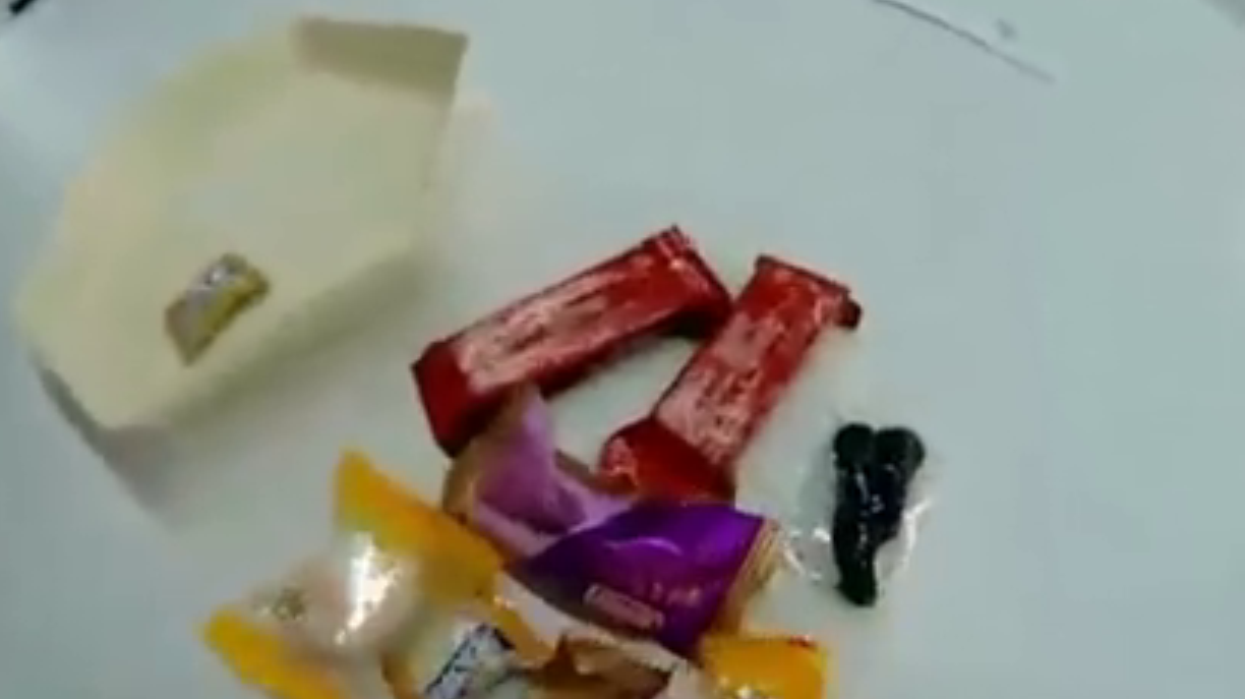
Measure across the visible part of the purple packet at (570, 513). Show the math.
Real size ≈ 8.1 cm
Opposite edges: (463, 454), (740, 607)
Size in pixels = sqrt((740 - 463)^2 + (607 - 454)^2) = 316 px
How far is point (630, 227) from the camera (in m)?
0.212
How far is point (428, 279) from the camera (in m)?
0.210
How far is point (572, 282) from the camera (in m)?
0.189
